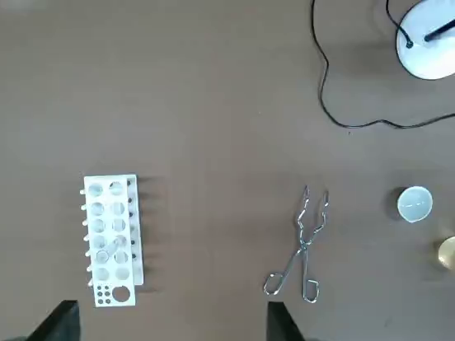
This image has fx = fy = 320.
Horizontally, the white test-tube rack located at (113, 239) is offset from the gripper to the left.
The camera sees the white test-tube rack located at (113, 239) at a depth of 53.5 centimetres.
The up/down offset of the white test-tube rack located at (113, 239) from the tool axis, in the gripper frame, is 5.9 centimetres down.
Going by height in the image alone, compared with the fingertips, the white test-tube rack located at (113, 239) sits higher.
